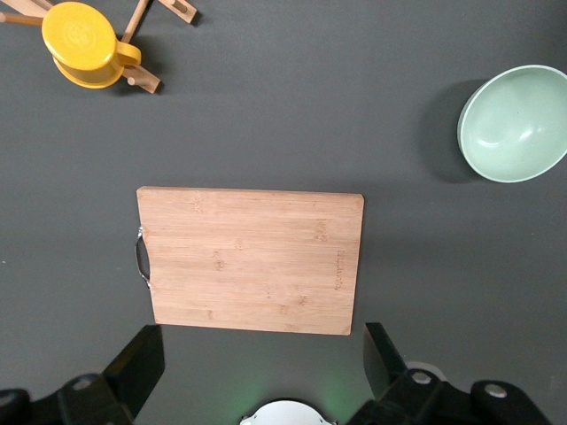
Depth aside, aligning with the bowl at pixel (512, 121) needs a move of 11.9 inches right and 6.3 inches up.
The lateral correction needed for the cutting board at pixel (259, 260) is to the left.
